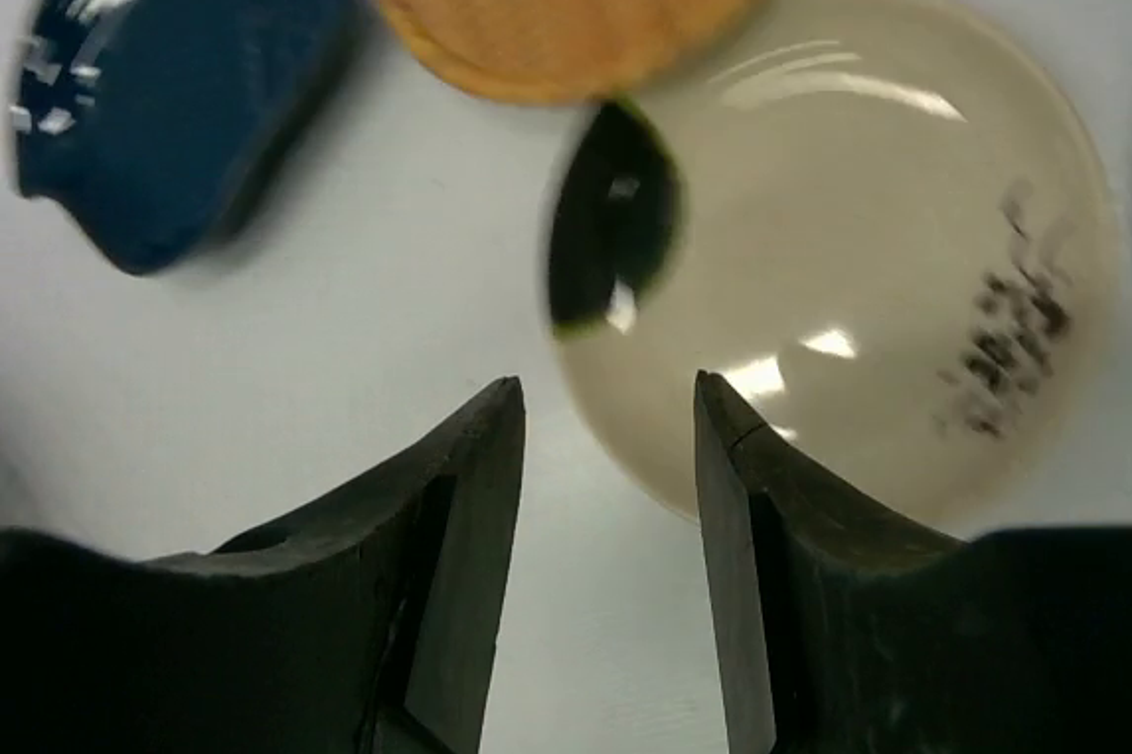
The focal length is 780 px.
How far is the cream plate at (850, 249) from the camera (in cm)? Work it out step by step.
Real size ~ 15.3 cm
Opposite edges: (546, 238), (1114, 257)
Size in pixels = sqrt((1114 - 546)**2 + (257 - 238)**2) = 568 px
Distance = focal length * real size / size in pixels = 780 * 15.3 / 568 = 21.0 cm
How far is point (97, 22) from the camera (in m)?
0.35
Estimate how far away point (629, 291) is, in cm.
24.2
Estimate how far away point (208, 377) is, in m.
0.34
